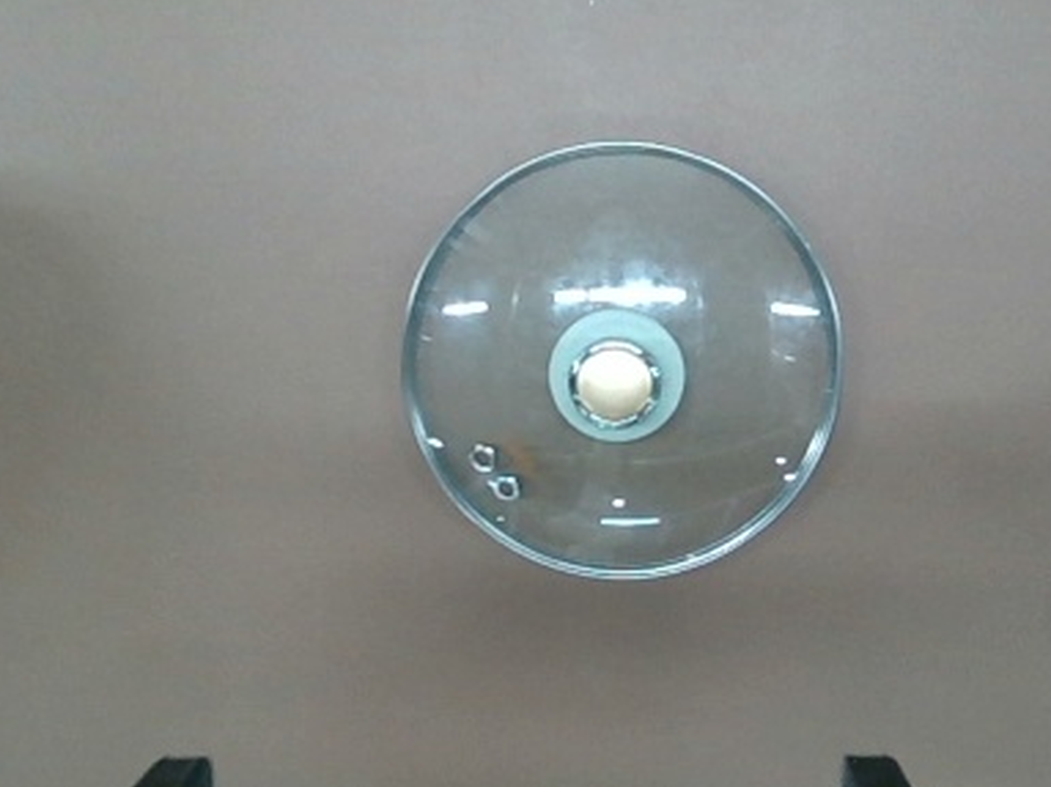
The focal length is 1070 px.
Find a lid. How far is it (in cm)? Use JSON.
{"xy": [624, 360], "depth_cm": 55.8}
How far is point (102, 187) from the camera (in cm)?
57.9
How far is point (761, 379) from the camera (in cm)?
57.9
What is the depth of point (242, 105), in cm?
56.9
